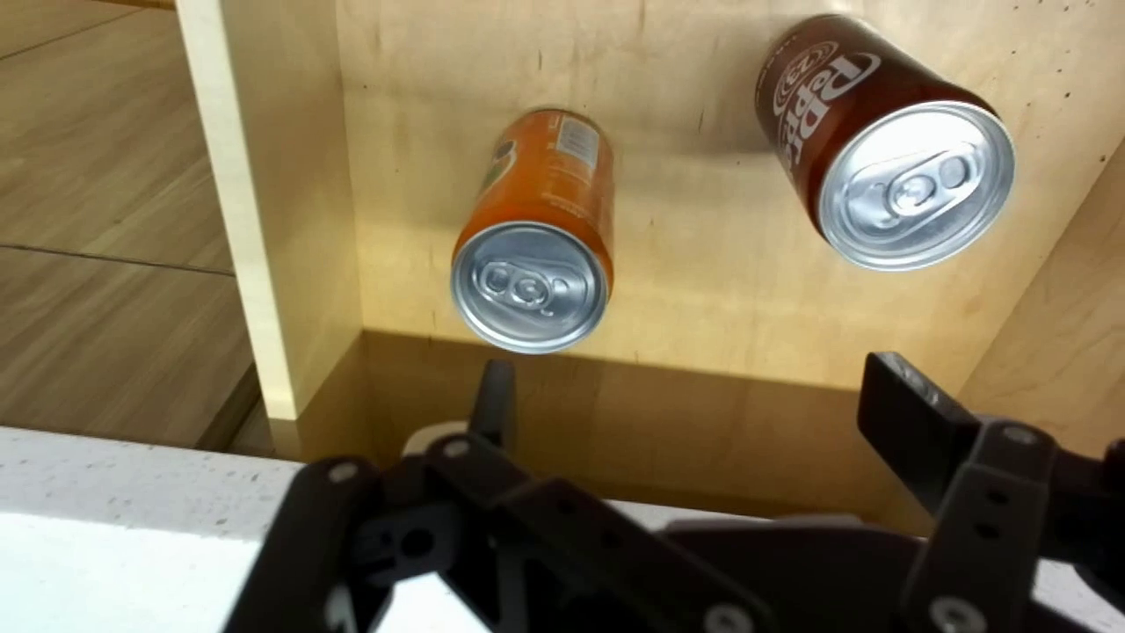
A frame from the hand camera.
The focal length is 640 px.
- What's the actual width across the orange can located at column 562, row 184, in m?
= 0.051
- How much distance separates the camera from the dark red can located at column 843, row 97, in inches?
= 7.7
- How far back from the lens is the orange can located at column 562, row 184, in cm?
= 22.3
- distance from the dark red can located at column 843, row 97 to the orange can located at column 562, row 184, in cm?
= 9.2
